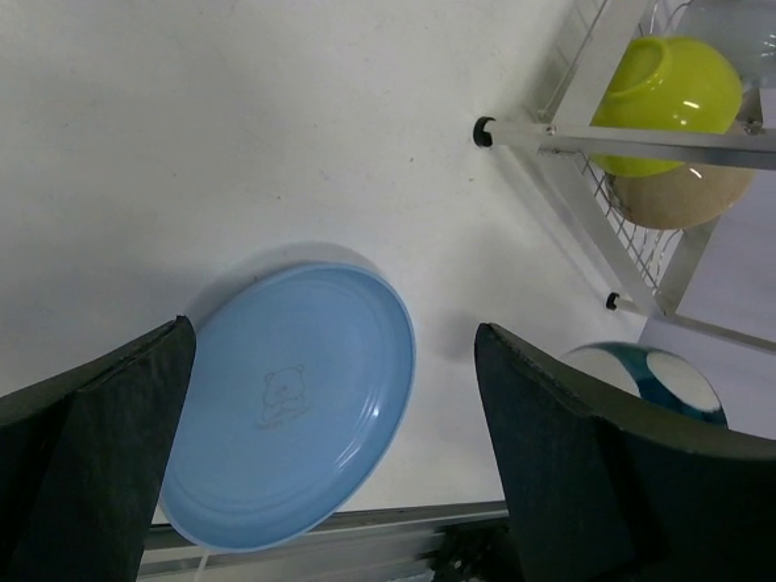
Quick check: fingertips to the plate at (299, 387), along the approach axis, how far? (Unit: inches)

3.2 in.

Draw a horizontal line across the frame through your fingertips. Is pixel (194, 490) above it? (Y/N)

N.

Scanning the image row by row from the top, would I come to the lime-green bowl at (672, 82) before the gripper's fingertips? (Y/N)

Y.

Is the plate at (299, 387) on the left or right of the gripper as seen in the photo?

Left.

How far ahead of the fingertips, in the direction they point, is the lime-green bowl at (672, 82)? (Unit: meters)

0.241 m.

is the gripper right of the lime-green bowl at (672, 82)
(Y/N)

N.

